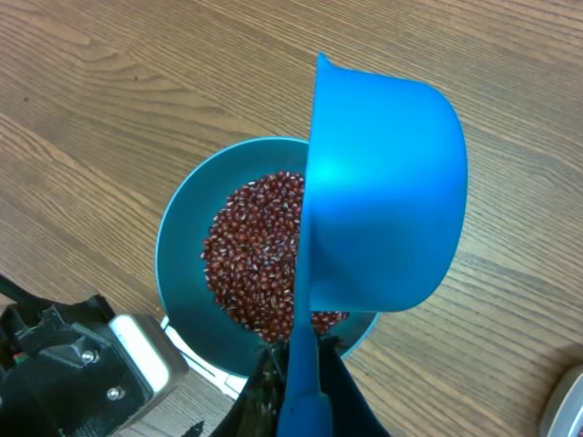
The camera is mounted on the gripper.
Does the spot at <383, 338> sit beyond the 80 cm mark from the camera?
Nope
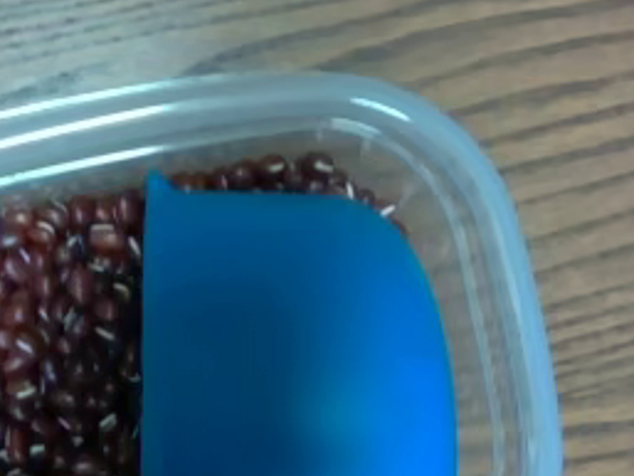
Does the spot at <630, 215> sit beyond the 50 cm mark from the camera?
Nope
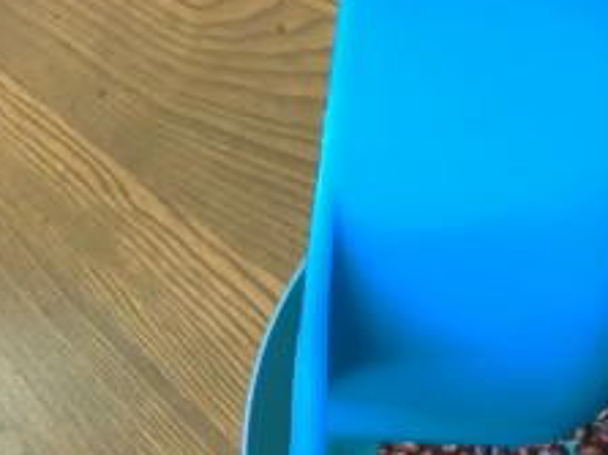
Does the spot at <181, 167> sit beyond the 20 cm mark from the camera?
Yep
